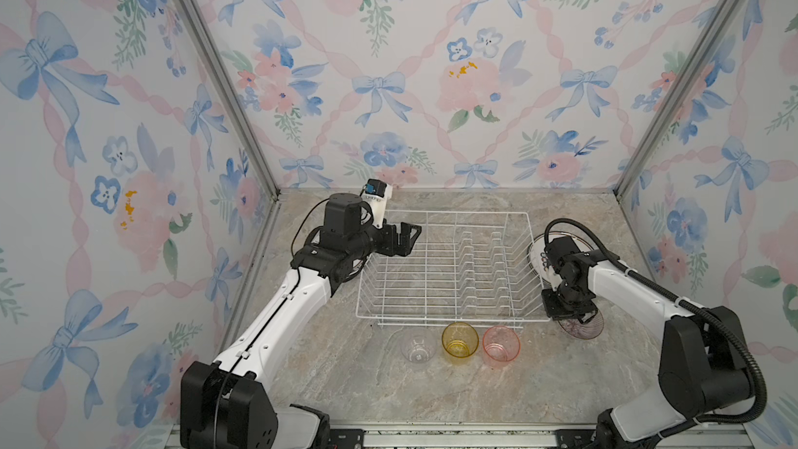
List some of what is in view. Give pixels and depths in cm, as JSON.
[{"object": "clear glass cup", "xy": [388, 296], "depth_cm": 97.1}]
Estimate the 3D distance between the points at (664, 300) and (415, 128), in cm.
79.2
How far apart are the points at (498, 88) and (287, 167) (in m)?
0.704
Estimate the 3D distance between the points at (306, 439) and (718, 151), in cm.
106.8
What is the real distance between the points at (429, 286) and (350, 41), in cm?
66.0
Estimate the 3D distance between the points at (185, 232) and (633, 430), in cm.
96.6
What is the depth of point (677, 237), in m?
0.998
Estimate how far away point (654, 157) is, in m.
1.102
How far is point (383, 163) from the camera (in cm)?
118.1
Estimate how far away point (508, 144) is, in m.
1.129
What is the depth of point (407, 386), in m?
0.838
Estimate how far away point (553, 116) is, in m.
1.058
